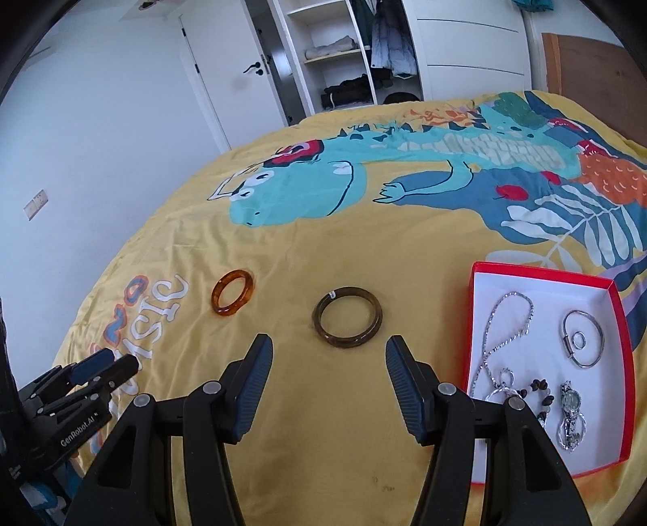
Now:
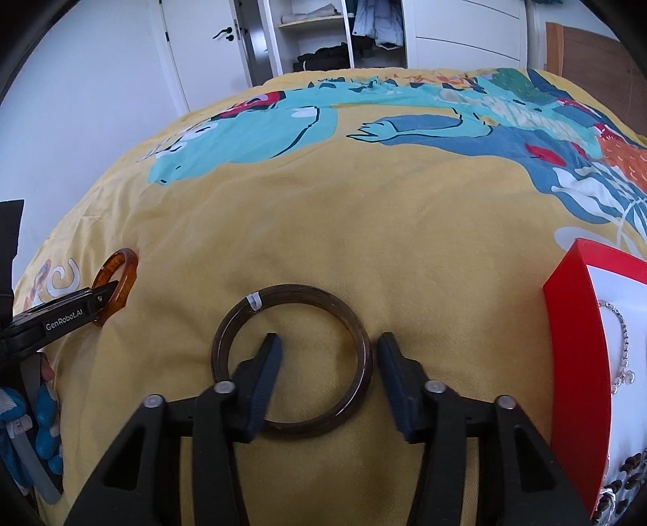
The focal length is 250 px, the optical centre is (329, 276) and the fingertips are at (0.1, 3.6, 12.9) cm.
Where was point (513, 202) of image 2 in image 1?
[465, 239]
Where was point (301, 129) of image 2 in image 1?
[344, 190]
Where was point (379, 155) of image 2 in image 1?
[392, 214]
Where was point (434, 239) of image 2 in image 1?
[415, 265]
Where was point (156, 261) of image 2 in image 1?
[270, 278]
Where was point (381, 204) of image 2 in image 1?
[391, 248]
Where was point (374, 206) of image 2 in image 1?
[387, 249]
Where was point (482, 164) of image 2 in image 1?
[452, 216]
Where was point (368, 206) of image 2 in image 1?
[385, 248]
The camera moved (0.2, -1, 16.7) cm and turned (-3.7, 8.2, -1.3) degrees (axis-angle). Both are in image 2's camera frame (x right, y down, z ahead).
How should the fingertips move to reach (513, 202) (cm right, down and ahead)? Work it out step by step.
Match in image 1: (465, 239)
Lens distortion: too large to triangulate
Estimated depth ≈ 13.6 cm
Right of the camera ≈ 13.1 cm
Down from the camera ≈ -5.2 cm
From the fingertips = (right, down, depth) - fingertips = (13.1, -5.2, 13.6) - (0.1, 3.6, 12.9) = (13.0, -8.8, 0.7) cm
Would the fingertips close on that exact spot? no
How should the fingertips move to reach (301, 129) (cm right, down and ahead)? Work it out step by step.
Match in image 1: (344, 190)
Lens distortion: too large to triangulate
Estimated depth ≈ 27.1 cm
Right of the camera ≈ -3.4 cm
Down from the camera ≈ -18.2 cm
From the fingertips = (right, down, depth) - fingertips = (-3.4, -18.2, 27.1) - (0.1, 3.6, 12.9) = (-3.5, -21.8, 14.2) cm
Would the fingertips close on that exact spot? no
